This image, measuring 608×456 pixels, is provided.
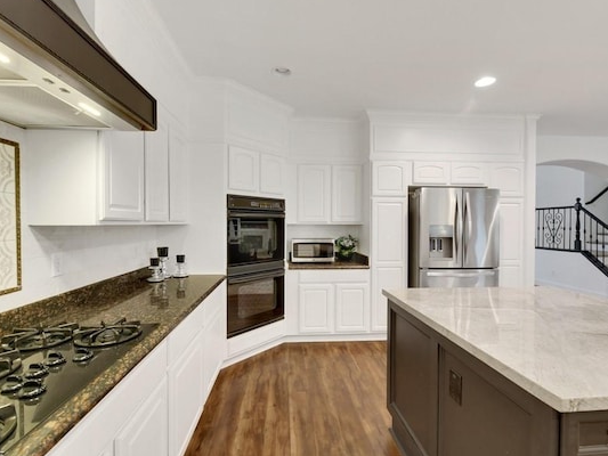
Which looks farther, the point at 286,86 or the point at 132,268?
the point at 286,86

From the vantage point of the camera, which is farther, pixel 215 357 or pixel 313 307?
pixel 313 307

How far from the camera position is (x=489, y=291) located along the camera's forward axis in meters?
2.24

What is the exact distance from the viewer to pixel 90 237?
80.8 inches

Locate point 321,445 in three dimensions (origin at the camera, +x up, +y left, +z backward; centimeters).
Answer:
(-133, -11, -210)

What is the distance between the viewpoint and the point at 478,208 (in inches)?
148

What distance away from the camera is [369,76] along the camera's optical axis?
9.93 ft

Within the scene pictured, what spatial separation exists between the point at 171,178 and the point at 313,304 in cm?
208

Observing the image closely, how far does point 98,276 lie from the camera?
2.11 m

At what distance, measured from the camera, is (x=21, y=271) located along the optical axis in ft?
5.03

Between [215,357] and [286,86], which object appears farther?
[286,86]

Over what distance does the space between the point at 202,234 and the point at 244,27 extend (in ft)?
5.59

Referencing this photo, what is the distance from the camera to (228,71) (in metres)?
2.94

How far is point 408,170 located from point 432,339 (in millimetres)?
2709

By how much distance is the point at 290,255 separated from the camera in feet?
13.8

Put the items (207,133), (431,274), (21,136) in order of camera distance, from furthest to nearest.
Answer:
(431,274)
(207,133)
(21,136)

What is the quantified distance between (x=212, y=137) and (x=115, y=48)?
140cm

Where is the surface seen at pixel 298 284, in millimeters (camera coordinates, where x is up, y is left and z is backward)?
(-633, 63, -3835)

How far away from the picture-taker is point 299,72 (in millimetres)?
2938

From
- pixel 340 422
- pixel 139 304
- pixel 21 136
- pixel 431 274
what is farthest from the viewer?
pixel 431 274

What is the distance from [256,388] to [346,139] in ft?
9.82

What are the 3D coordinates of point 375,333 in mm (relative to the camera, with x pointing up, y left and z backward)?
(-1230, -838, -3986)

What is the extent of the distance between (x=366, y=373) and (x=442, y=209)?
6.24ft
